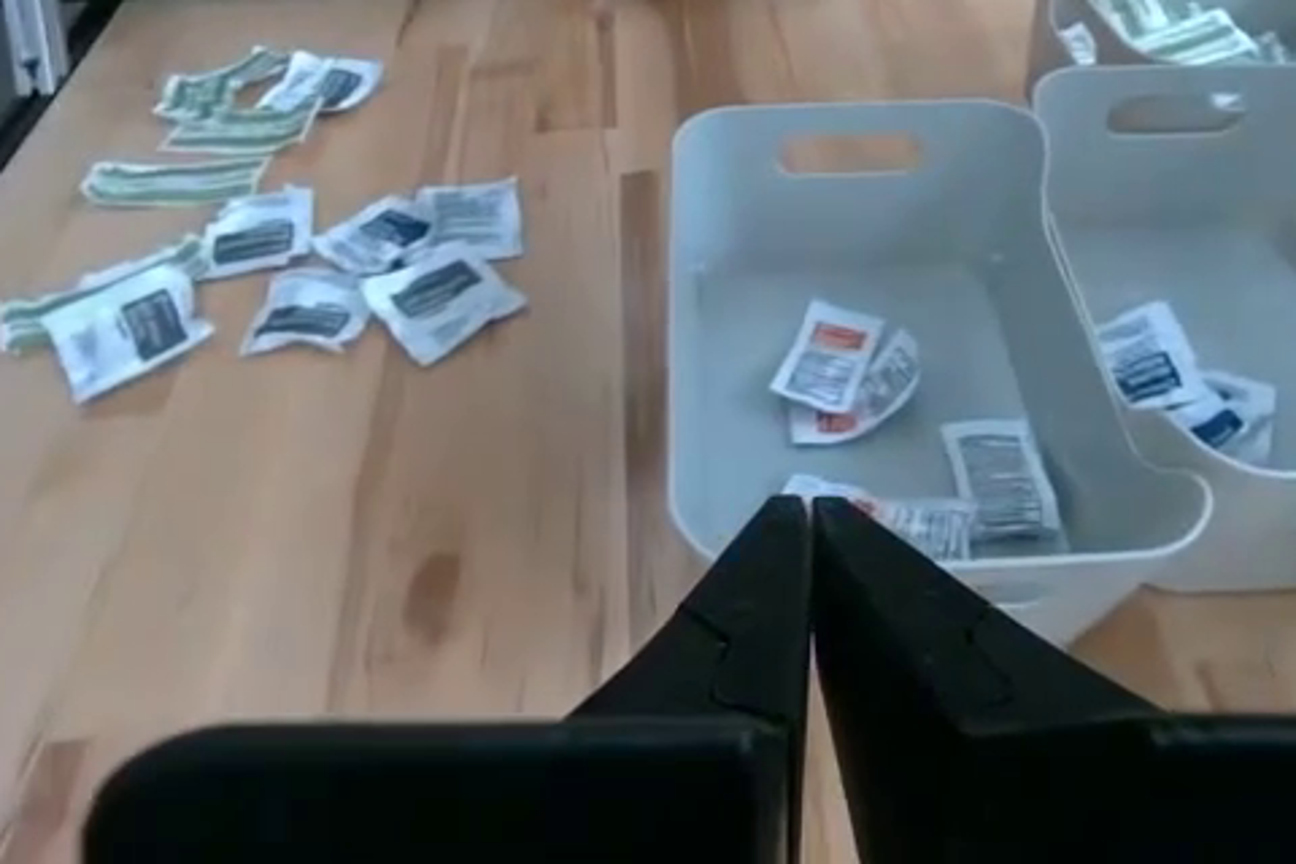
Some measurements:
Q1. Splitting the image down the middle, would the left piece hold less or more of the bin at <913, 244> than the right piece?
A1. less

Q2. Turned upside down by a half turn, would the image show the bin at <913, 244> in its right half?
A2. no

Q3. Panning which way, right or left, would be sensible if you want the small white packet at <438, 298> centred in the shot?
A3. left

